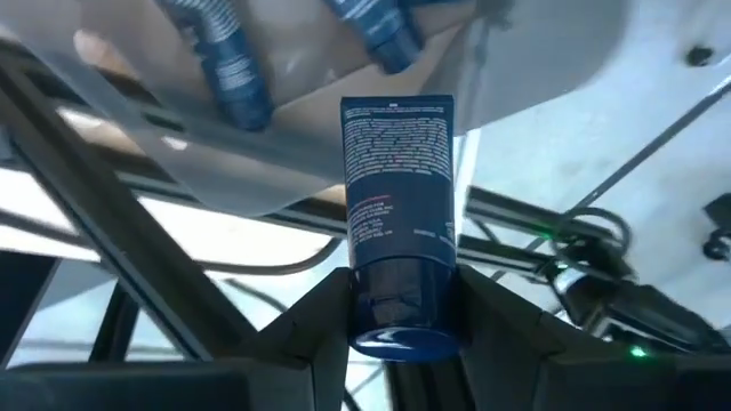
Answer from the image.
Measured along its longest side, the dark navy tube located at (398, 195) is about 7.6 centimetres.
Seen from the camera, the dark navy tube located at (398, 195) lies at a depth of 10.1 centimetres.
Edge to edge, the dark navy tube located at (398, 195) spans 2.9 centimetres.
